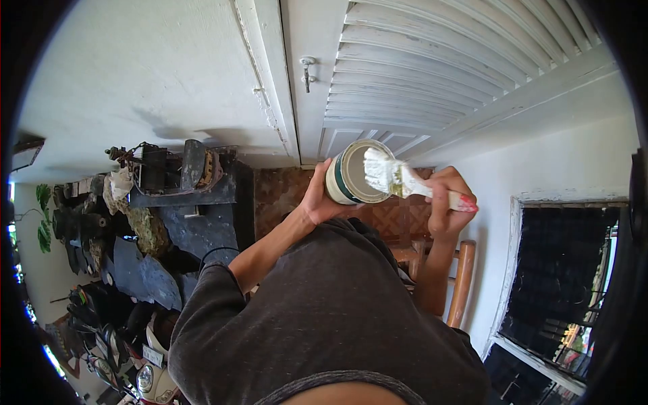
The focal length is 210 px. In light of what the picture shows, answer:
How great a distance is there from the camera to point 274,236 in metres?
0.416

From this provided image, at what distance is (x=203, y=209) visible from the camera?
873 mm

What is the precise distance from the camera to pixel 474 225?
1.078m

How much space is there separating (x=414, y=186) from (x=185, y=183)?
2.150 feet

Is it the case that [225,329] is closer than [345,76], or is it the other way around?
[225,329]

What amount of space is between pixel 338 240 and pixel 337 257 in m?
0.068

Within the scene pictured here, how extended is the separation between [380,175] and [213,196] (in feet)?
2.465

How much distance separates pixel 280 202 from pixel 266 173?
23.9cm

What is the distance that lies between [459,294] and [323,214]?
0.981 m

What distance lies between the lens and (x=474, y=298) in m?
1.006

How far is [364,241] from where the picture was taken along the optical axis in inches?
16.71

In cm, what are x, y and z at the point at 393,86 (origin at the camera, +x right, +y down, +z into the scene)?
(15.1, -26.9, 41.8)

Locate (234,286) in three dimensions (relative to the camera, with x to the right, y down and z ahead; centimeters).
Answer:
(-16.1, 14.6, 30.7)

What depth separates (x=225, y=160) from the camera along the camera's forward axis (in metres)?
0.803

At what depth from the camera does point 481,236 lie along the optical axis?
3.373ft

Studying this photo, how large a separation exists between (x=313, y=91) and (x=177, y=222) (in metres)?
0.947

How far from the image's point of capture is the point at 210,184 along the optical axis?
2.164ft

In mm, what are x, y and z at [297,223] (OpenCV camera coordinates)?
(-65, 46, 423)

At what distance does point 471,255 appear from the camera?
0.879 meters
